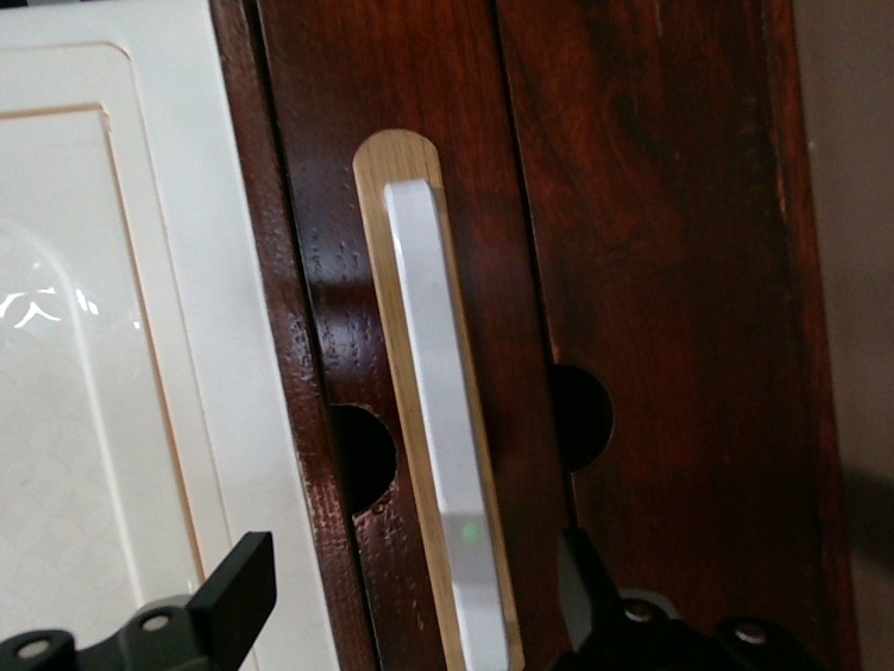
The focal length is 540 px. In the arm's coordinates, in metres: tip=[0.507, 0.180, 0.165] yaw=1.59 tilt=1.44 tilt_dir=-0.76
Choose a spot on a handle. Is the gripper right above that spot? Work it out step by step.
Handle: pixel (440, 421)
Spot straight below the gripper: (451, 508)
Offset right in the picture ~ -0.020 m
Offset up in the picture ~ 0.019 m
Picture right, in the arm's axes = (cos(yaw), sin(yaw)) = (cos(1.59), sin(1.59)) = (-0.019, 1.000)
Picture up, in the arm's axes = (-sin(yaw), cos(yaw)) = (-1.000, -0.019)
Move = offset right * picture right + offset up * picture up = -0.020 * (-0.019, 1.000) + 0.019 * (-1.000, -0.019) = (-0.019, -0.020) m
New position = tip + move = (0.507, 0.180) + (-0.019, -0.020) = (0.488, 0.160) m
Distance to move = sqrt((-0.019)**2 + (-0.020)**2) = 0.028 m
Lined up (within 0.02 m)? 0.028 >= 0.02, so no
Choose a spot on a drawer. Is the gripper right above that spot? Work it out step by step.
Drawer: pixel (657, 280)
Spot straight below the gripper: (451, 508)
Offset right in the picture ~ -0.059 m, after correcting for the viewing angle (in raw pixels, the point is right of the landing spot)
Offset up in the picture ~ 0.020 m
Picture right, in the arm's axes = (cos(yaw), sin(yaw)) = (cos(1.59), sin(1.59)) = (-0.019, 1.000)
Picture up, in the arm's axes = (-sin(yaw), cos(yaw)) = (-1.000, -0.019)
Move = offset right * picture right + offset up * picture up = -0.059 * (-0.019, 1.000) + 0.020 * (-1.000, -0.019) = (-0.019, -0.059) m
New position = tip + move = (0.507, 0.180) + (-0.019, -0.059) = (0.488, 0.121) m
Distance to move = sqrt((-0.019)**2 + (-0.059)**2) = 0.062 m
Lined up (within 0.02 m)? 0.062 >= 0.02, so no
